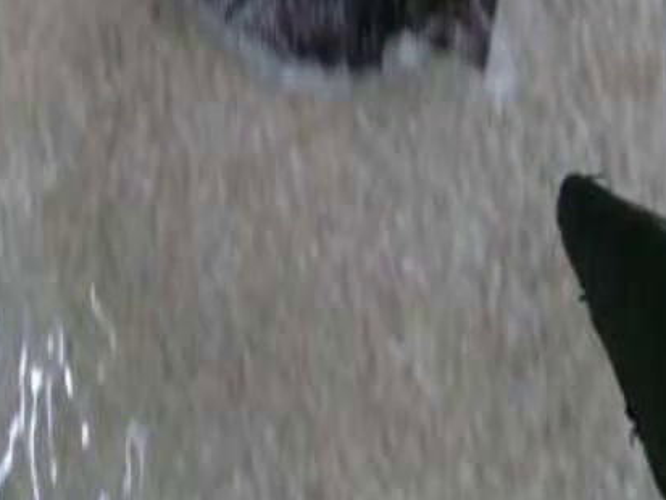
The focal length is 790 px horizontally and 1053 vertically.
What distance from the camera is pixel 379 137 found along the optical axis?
0.464 feet

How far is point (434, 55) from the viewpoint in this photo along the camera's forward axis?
14.2 cm

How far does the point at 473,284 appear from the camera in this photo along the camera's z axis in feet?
0.47

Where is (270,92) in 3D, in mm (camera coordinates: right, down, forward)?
(-12, -21, 139)

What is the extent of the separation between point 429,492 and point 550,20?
2.58 inches

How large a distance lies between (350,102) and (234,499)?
0.06 meters

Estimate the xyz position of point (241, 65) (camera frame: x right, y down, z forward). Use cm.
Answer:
(-1.7, -2.4, 13.8)

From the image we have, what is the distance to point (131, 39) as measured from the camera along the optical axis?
0.14 meters

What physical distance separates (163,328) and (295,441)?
0.092 ft

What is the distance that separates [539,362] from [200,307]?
0.06 m

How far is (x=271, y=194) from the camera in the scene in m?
0.14

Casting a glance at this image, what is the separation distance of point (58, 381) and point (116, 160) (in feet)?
0.11

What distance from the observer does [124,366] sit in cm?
13.9

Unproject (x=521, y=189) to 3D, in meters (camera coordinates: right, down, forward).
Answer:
(0.032, -0.008, 0.145)

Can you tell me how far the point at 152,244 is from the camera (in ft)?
0.45

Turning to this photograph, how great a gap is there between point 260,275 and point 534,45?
56 mm

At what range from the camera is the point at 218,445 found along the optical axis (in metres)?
0.14

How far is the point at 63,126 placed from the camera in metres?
0.14
